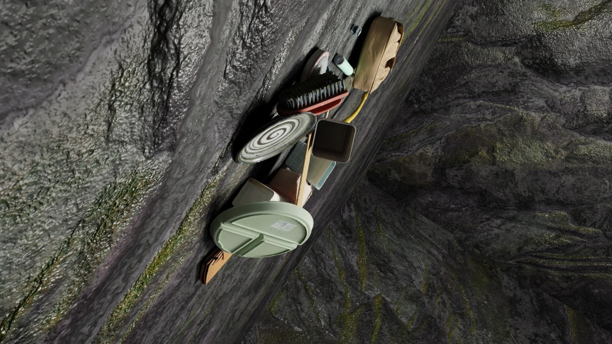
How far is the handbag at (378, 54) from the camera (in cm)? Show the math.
Edges: (390, 17), (366, 92)
Actual span across the view ≈ 21.4 cm
Span in pixels = √((390 - 366)² + (92 - 17)²) = 79 px
Focal length ≈ 440 px
Distance = focal length · actual span / span in pixels = 440 · 21.4 / 79 = 119.2 cm
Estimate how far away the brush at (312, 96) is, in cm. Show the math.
Edges: (276, 108), (346, 85)
Actual span across the view ≈ 14.8 cm
Span in pixels = √((346 - 276)² + (108 - 85)²) = 74 px
Distance = focal length · actual span / span in pixels = 440 · 14.8 / 74 = 88.0 cm
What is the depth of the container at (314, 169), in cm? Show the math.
Edges: (290, 152), (328, 177)
Actual span across the view ≈ 12.4 cm
Span in pixels = √((328 - 290)² + (177 - 152)²) = 45 px
Distance = focal length · actual span / span in pixels = 440 · 12.4 / 45 = 121.2 cm
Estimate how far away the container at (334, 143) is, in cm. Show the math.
Edges: (337, 120), (328, 160)
Actual span across the view ≈ 9.6 cm
Span in pixels = √((337 - 328)² + (160 - 120)²) = 41 px
Distance = focal length · actual span / span in pixels = 440 · 9.6 / 41 = 103.0 cm
